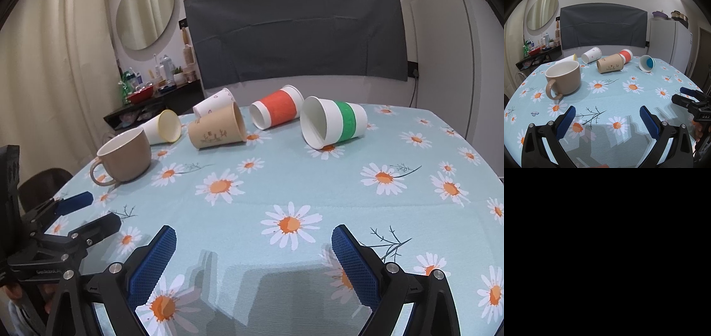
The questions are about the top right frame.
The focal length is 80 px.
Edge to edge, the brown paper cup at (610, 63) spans 5.7 cm.
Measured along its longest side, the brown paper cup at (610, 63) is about 9.9 cm.
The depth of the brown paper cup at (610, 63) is 27.3 cm.
